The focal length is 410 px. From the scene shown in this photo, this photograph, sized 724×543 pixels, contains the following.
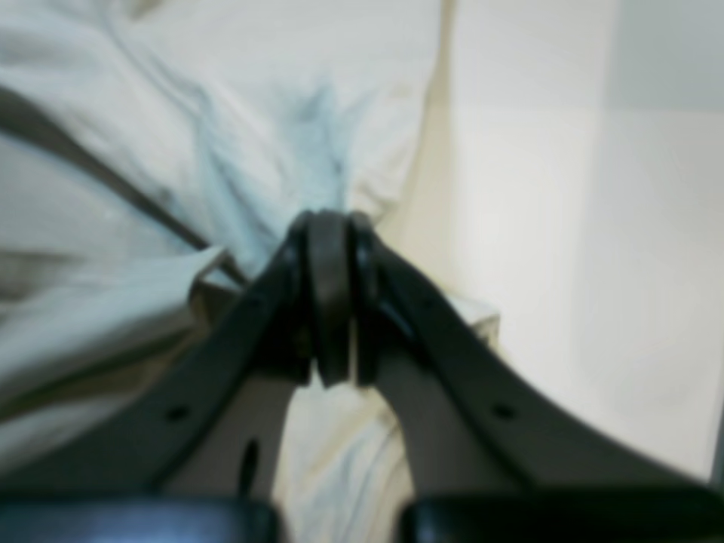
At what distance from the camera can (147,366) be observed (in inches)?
5.95

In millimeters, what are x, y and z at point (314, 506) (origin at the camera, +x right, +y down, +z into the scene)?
(-19, 94, 164)

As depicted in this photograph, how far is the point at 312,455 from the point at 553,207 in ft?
0.537

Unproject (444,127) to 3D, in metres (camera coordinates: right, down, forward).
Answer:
(0.042, -0.073, 0.212)

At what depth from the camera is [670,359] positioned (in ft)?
0.668

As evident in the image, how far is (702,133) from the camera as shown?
23.4 centimetres

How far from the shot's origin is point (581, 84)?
9.04 inches

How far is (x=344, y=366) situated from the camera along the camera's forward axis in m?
0.100

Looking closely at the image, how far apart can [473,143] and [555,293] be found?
0.276 ft

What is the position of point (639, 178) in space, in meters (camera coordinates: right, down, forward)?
(0.145, -0.049, 0.222)

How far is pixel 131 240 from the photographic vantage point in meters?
0.165

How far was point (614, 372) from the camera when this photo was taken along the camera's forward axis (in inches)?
7.78

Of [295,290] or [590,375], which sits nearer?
[295,290]

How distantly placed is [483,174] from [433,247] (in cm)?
4.7

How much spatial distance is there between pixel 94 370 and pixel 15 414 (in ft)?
0.101

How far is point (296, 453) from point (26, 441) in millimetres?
97

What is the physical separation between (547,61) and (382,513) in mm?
241

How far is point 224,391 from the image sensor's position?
61 millimetres

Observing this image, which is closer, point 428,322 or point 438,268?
point 428,322

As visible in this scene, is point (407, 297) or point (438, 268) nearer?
point (407, 297)

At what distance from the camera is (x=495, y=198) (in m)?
0.207
